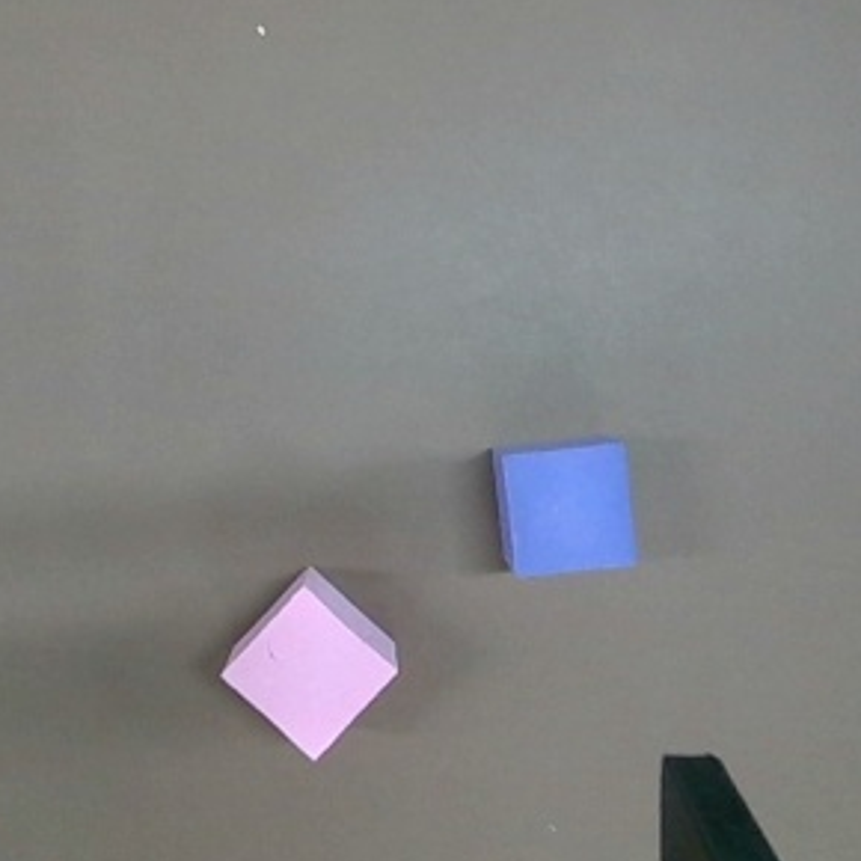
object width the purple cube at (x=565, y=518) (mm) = 62
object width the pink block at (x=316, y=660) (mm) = 64
